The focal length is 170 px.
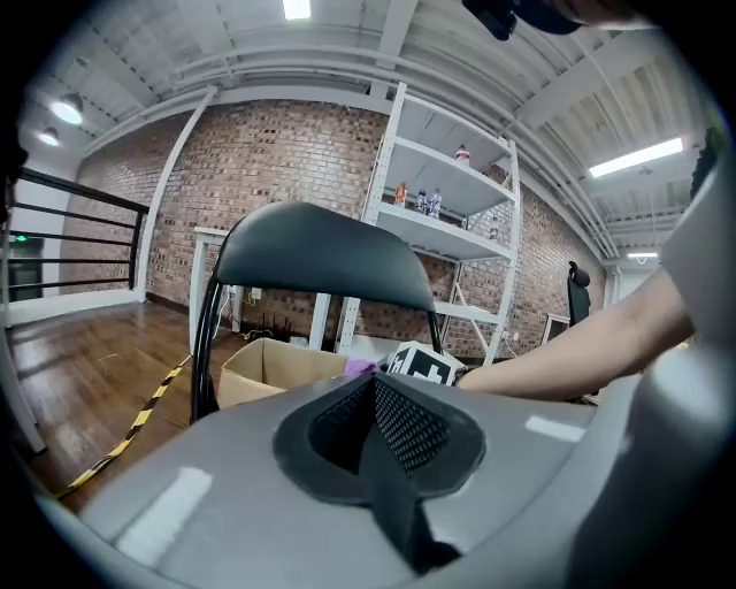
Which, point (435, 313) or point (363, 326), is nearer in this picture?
point (435, 313)

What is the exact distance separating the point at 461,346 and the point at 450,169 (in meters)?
1.622

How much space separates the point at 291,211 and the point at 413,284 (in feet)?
0.978

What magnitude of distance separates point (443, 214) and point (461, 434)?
176.0 centimetres

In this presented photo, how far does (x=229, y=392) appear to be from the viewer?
407mm

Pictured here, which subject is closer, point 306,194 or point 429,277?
point 306,194

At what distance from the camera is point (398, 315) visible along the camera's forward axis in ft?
4.907

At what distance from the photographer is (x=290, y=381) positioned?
73.0cm

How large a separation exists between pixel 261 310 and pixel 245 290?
0.707 feet

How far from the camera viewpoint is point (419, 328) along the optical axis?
5.035 feet

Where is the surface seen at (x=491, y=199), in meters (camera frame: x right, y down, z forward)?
(0.895, -0.666, 1.029)

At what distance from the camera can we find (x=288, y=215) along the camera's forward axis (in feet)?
0.917

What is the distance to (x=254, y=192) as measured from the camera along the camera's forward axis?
1.227 metres

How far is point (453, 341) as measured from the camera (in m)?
1.635

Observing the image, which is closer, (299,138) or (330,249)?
(330,249)

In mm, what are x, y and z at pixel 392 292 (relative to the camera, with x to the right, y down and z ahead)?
(51, 5, 368)

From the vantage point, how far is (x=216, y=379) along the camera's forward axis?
68.3 cm

